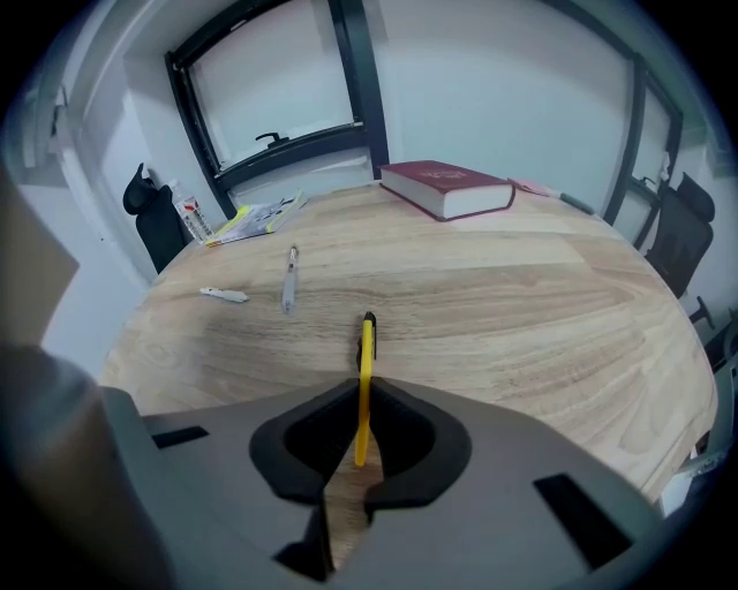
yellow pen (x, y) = 366,347
